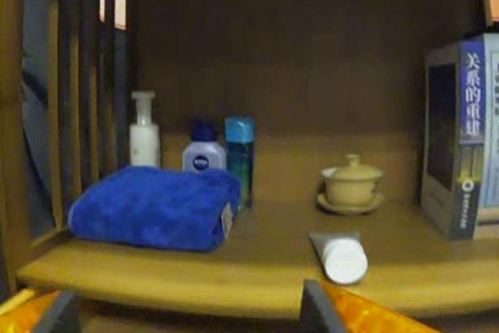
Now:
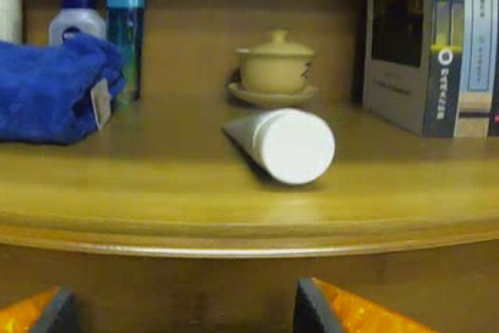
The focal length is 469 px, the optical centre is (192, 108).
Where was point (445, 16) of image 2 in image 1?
[469, 156]
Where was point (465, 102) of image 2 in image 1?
[483, 215]
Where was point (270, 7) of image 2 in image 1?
[350, 132]
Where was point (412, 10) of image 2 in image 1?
[448, 149]
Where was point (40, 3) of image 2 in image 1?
[172, 130]
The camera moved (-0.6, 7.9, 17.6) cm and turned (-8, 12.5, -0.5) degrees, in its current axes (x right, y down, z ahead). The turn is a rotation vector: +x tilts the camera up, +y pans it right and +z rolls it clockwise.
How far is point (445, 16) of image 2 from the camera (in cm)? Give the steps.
Same point in image 1: (469, 156)
Lens distortion: too large to triangulate
Depth by eye: about 33.1 cm
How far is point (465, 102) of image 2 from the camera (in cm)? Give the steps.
Same point in image 1: (483, 215)
Lens distortion: too large to triangulate
Depth by eye: about 34.5 cm
